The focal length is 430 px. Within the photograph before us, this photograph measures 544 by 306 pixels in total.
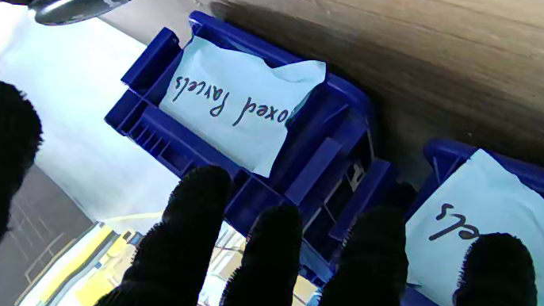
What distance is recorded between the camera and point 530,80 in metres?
0.223

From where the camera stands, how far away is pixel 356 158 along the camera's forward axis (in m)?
0.335

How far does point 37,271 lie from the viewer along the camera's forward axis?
2.428ft

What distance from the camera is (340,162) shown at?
321mm

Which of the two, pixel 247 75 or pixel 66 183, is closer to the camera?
pixel 247 75

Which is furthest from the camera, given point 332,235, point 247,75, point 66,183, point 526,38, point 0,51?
point 0,51

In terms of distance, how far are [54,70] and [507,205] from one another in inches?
37.23

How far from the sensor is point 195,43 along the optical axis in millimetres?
388

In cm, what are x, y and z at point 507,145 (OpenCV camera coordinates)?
(14.9, -0.6, 29.4)

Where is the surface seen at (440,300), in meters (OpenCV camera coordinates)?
(0.095, 0.083, 0.264)

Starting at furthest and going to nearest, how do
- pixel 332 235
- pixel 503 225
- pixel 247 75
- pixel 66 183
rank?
pixel 66 183 > pixel 247 75 > pixel 332 235 > pixel 503 225

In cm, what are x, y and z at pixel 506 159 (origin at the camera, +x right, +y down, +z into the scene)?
(13.9, 0.3, 27.5)

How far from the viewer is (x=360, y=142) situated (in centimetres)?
33.4

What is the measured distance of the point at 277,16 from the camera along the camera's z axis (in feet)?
1.094

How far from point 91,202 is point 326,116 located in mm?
582

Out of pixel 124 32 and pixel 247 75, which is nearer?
pixel 247 75

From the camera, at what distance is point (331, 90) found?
0.332 m

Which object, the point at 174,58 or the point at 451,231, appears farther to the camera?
the point at 174,58

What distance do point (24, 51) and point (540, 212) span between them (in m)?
1.090

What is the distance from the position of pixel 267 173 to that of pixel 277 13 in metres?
0.122

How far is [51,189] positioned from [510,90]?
809mm

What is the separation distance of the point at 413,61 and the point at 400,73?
0.024 m

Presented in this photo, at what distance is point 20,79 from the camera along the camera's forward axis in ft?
3.163
